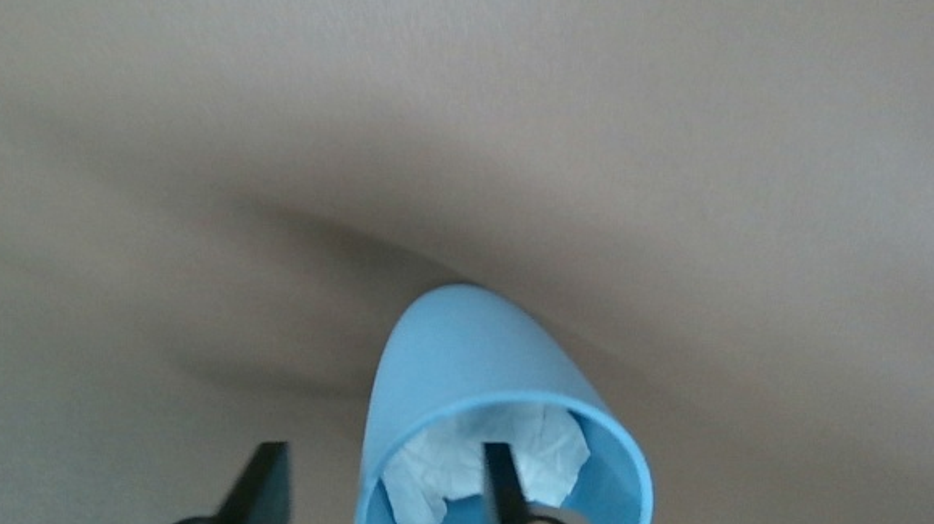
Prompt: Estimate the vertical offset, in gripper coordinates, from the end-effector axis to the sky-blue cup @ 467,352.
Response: 28 mm up.

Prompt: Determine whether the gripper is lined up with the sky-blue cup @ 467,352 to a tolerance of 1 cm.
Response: No.

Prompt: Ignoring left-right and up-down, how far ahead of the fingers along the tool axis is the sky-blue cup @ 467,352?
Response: 20 mm.

